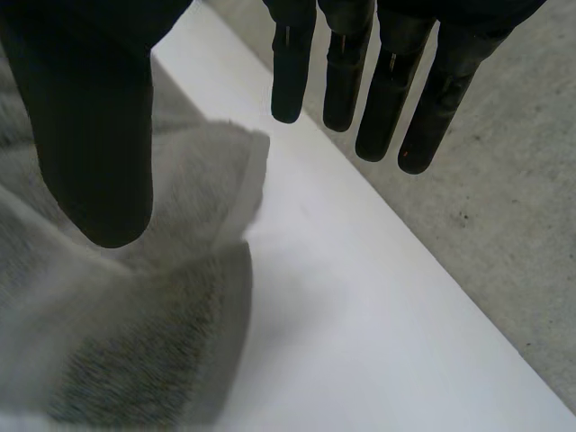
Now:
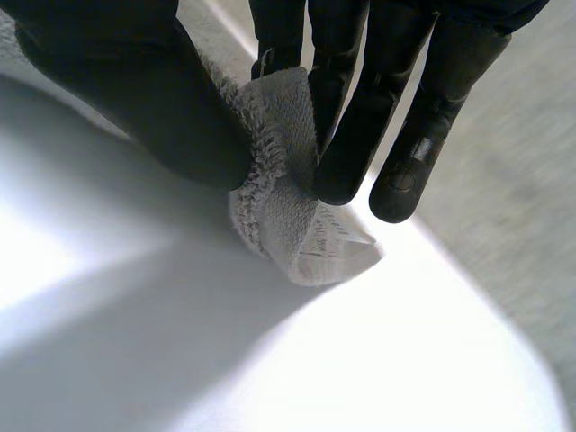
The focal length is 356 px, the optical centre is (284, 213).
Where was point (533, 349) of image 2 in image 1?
out of view
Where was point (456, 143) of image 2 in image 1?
[532, 216]
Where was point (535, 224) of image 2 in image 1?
out of view
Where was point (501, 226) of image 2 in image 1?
out of view
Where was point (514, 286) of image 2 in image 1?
out of view
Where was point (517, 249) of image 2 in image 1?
out of view
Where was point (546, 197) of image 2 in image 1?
out of view
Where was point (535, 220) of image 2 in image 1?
out of view
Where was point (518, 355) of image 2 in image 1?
out of view
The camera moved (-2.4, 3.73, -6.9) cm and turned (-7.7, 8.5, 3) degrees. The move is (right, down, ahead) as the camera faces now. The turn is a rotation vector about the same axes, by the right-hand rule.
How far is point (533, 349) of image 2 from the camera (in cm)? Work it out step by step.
In image 1: out of view, so can't triangulate
Depth ≈ 59.4 cm
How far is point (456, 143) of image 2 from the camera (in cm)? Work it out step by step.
In image 1: (532, 216)
Lens distortion: small
Corrected for the turn = (532, 216) rotated by (7.7, -8.5, -3) degrees = (461, 159)
Shift in y = 159 - 143 = 16 px
Pixels from centre = 159 - 213 = -54 px
Depth = (focal length × move down - pixels from centre × move ahead) / shift = (356 × 3.73 - (-54) × (-6.9)) / 16 = (1327.88 - 372.6) / 16 = 955.28 / 16 = 59.7 cm
